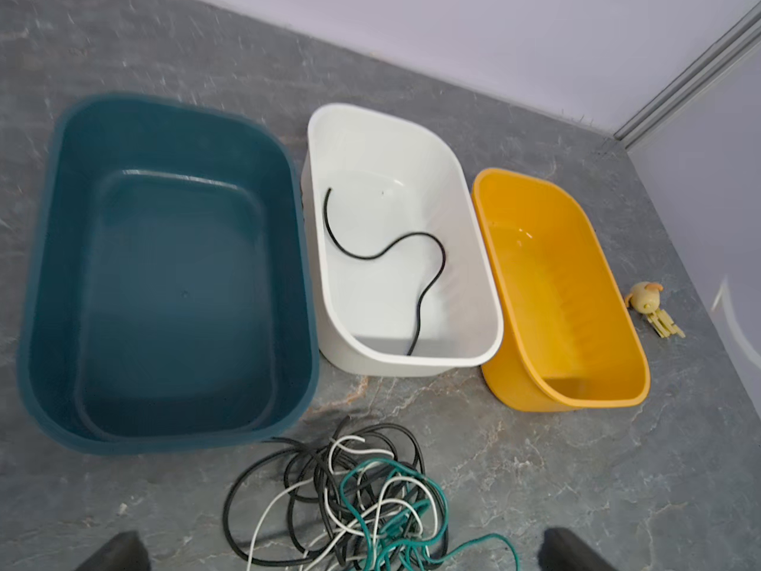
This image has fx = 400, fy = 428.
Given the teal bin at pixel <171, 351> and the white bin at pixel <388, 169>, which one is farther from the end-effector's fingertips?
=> white bin
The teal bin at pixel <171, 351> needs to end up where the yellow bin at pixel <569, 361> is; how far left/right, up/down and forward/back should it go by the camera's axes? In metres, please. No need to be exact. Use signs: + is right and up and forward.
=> 0.38, -0.02, 0.15
